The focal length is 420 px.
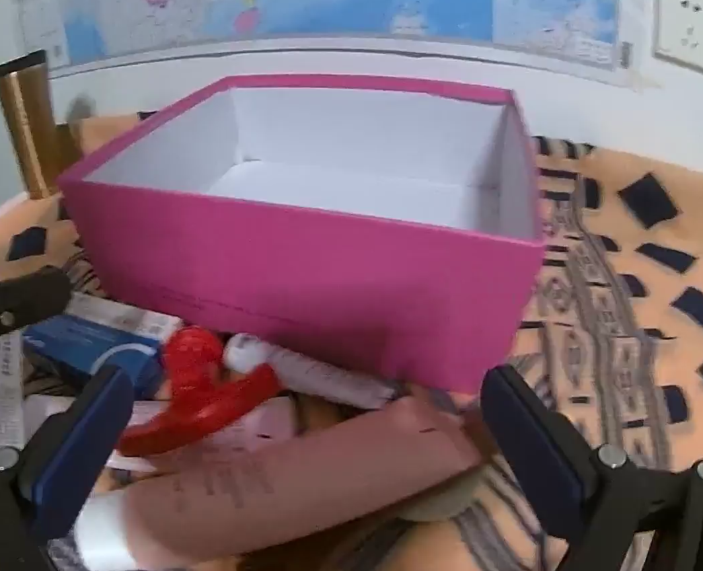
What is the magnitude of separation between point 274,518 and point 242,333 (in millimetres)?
132

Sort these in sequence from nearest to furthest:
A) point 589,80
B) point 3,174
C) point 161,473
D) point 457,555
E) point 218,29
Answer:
point 457,555 < point 161,473 < point 589,80 < point 218,29 < point 3,174

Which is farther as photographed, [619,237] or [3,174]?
[3,174]

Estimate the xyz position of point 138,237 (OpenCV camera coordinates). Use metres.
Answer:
(-0.127, -0.028, 0.222)

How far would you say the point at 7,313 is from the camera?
0.103 m

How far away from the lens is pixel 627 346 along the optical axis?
0.744ft

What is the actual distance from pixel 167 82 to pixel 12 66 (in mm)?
218

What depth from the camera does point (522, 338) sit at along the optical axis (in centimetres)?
25.4

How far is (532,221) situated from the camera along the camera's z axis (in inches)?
7.11

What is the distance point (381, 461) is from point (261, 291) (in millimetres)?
108

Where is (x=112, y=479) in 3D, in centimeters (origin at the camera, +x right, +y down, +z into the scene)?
(-12.1, 10.5, 17.3)

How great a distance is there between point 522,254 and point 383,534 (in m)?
0.134

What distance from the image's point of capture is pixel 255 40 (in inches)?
15.92

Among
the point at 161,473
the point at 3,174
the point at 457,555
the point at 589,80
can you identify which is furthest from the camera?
the point at 3,174

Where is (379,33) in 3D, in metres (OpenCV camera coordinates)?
(0.035, -0.256, 0.368)

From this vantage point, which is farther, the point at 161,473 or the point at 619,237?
the point at 619,237

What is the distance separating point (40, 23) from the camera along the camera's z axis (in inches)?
17.48

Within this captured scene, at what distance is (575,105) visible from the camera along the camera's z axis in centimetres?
35.0

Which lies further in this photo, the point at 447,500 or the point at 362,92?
the point at 362,92

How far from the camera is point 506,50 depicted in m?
0.342

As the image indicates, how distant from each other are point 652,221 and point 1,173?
1.271 meters

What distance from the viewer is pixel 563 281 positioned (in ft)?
0.975

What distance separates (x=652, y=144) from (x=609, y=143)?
0.180 ft
